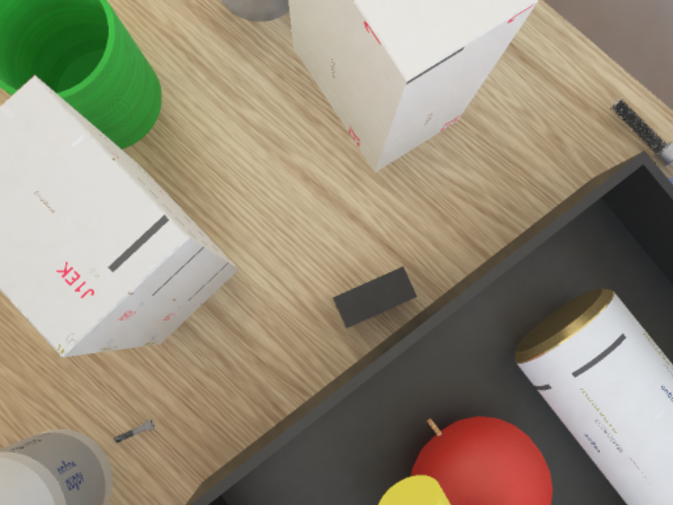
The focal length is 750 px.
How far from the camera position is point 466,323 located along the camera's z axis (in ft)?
1.49

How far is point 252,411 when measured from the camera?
0.45 meters

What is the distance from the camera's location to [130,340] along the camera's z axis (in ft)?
1.19

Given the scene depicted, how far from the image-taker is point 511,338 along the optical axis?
453 mm

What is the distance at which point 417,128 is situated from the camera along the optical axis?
15.86 inches

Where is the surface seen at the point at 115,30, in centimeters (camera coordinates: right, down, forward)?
(-10.7, -10.8, 36.0)

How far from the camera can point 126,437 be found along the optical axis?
44.2cm

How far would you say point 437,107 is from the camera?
14.99 inches

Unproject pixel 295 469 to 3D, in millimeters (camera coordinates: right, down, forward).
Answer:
(-24, 127, 443)

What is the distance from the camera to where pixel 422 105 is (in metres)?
0.35

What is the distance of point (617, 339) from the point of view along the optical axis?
1.278ft
